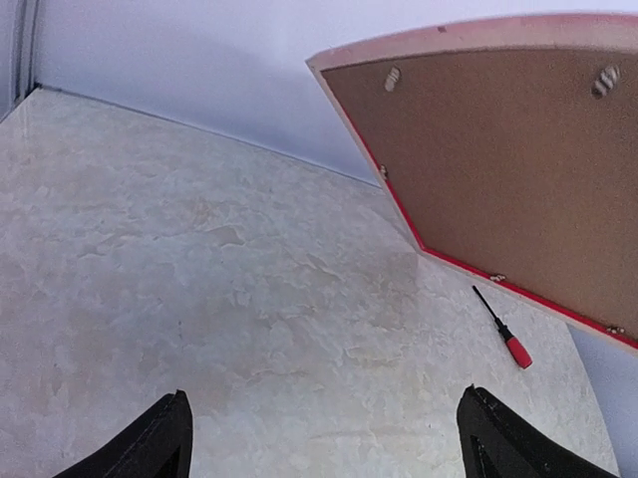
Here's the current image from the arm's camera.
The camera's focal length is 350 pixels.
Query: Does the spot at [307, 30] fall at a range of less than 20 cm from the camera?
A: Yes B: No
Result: B
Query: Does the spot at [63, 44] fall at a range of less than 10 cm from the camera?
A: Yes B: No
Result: B
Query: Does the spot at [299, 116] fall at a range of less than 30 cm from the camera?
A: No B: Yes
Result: A
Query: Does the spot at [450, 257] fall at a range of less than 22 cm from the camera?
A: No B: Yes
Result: A
